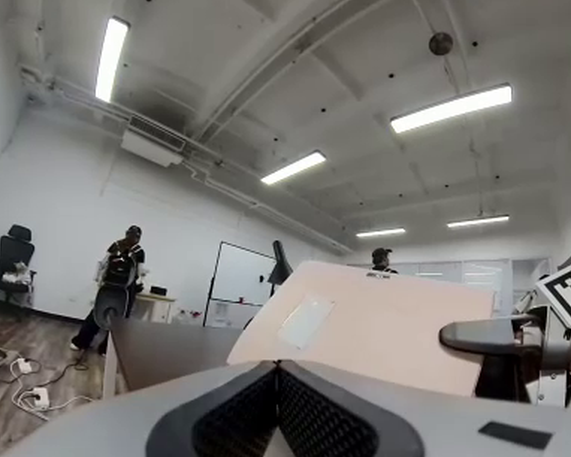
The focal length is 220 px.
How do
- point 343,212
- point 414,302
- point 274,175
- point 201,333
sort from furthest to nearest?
point 343,212
point 274,175
point 201,333
point 414,302

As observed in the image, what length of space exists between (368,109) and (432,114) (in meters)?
1.241

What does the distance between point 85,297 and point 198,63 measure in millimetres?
3633

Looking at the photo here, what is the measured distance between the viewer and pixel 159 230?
355.2cm

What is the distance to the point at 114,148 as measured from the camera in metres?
3.136

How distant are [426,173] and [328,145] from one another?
2.089 m

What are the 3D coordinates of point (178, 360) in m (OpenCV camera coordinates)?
(-0.325, 0.402, 0.583)

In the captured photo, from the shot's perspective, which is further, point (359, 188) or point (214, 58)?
point (359, 188)

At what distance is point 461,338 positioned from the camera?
0.612ft

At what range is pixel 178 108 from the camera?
310.9cm

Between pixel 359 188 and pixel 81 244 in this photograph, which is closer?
pixel 81 244

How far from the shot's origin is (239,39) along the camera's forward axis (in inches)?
82.77

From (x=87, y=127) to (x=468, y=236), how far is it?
8.128m

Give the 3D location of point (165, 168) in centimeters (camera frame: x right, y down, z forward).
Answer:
(-216.0, -112.4, 375.3)

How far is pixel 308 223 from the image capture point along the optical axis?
5817 mm

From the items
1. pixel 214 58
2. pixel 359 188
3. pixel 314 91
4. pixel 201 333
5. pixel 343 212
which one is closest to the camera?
pixel 201 333

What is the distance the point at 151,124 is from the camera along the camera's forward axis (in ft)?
9.212

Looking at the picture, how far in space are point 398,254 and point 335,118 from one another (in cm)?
422.9

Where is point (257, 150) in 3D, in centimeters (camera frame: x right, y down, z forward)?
(-51.6, -149.8, 419.5)

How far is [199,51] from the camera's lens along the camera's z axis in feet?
7.288

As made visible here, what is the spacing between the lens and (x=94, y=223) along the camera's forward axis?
285.1 cm

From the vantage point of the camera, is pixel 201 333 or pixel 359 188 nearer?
pixel 201 333

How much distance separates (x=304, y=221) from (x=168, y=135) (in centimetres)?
365.2
